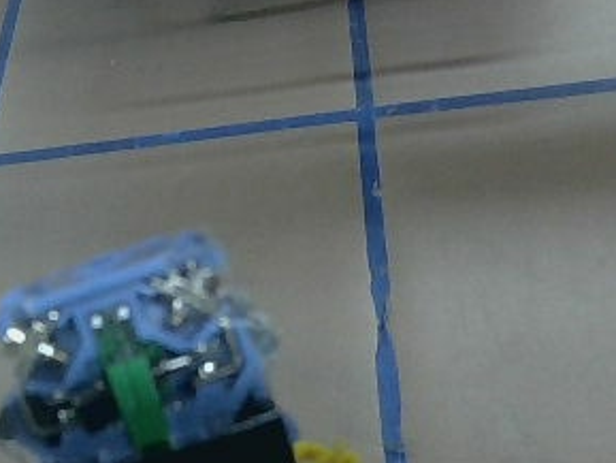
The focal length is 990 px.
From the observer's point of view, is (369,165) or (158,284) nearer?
(158,284)

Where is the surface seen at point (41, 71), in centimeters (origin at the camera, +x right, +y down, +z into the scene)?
(-17.6, -10.6, 64.6)

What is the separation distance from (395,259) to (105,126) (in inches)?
8.13

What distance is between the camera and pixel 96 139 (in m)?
0.598

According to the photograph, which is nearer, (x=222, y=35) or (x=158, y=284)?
(x=158, y=284)

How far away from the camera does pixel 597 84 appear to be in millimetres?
579

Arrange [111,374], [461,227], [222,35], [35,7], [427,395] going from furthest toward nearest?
[35,7], [222,35], [461,227], [427,395], [111,374]

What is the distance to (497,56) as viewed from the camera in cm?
60.2

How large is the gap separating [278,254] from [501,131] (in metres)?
0.142

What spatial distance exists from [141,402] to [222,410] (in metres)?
0.011

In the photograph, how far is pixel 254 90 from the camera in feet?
1.998

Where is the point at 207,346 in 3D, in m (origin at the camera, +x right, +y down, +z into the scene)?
(-0.013, 0.015, 0.125)

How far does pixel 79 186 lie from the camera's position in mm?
573

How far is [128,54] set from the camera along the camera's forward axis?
2.118 feet

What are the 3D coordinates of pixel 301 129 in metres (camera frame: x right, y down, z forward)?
(-0.004, -0.059, 0.582)

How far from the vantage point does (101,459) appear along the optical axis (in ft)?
0.402

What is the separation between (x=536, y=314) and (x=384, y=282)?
73 mm

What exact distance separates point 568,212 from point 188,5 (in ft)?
0.966

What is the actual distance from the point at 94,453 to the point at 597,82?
50.5cm

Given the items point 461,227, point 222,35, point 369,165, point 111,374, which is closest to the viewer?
point 111,374

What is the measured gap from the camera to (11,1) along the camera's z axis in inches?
27.69

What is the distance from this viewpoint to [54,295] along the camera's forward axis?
4.81 inches

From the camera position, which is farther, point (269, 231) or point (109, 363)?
point (269, 231)
